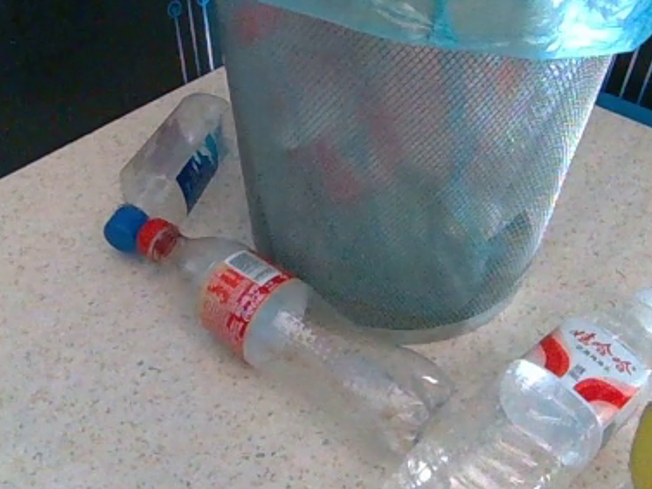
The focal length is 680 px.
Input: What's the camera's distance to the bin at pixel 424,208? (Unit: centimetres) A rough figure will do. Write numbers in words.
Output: Thirty-seven centimetres
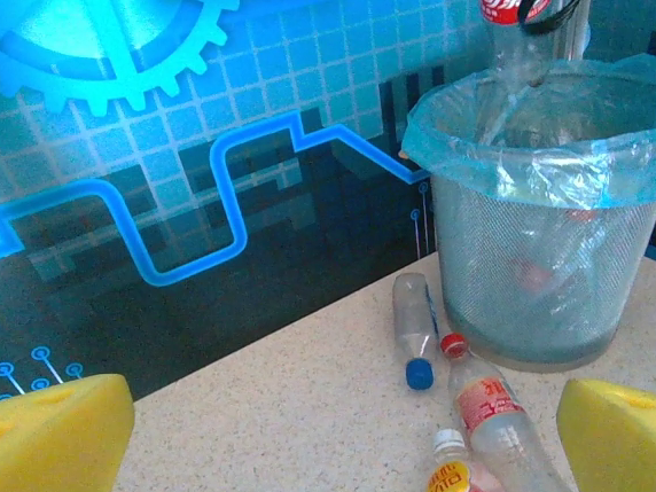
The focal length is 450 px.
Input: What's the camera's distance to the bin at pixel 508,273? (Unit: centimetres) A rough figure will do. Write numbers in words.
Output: Forty-five centimetres
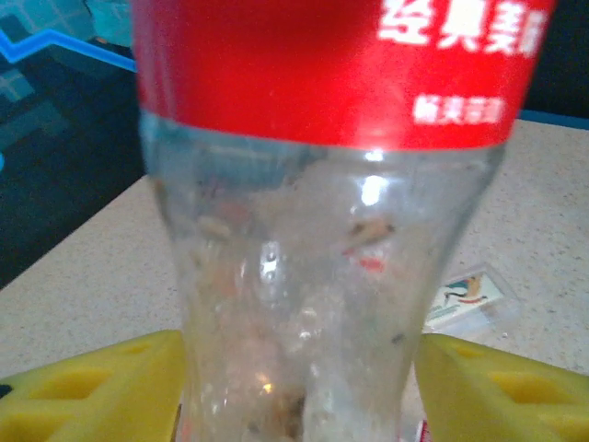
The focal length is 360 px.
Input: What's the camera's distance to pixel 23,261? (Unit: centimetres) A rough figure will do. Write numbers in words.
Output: Fifty-five centimetres
